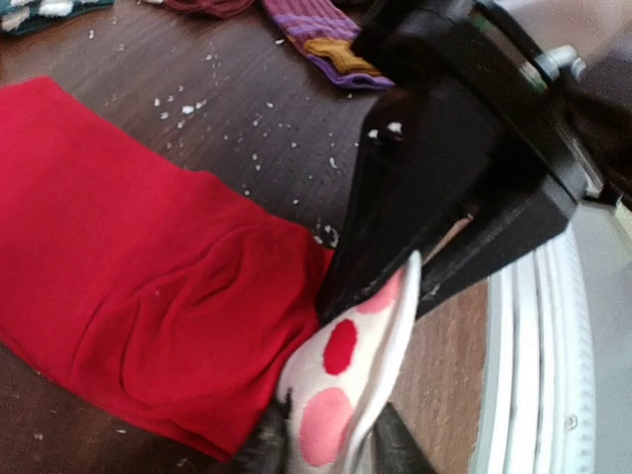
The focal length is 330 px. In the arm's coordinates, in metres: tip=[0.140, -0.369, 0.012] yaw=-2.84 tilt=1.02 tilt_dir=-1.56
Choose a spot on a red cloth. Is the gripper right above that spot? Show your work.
Red cloth: at (159, 295)
Spot straight below the gripper: (327, 416)
Error right in the image ≈ -0.055 m
Error up in the image ≈ 0.031 m
Image right, in the arm's axes = (cos(yaw), sin(yaw)) = (cos(-2.84), sin(-2.84)) = (-0.955, -0.297)
Image up, in the arm's axes = (-sin(yaw), cos(yaw)) = (0.297, -0.955)
Move = error right × image right + error up × image up = -0.055 × (-0.955, -0.297) + 0.031 × (0.297, -0.955) = (0.062, -0.013) m
Goal = tip + move = (0.140, -0.369) + (0.062, -0.013) = (0.202, -0.382) m
Distance to move = √(0.062² + (-0.013)²) = 0.063 m
Lined up (within 0.02 m)? 0.063 ≥ 0.02, so no
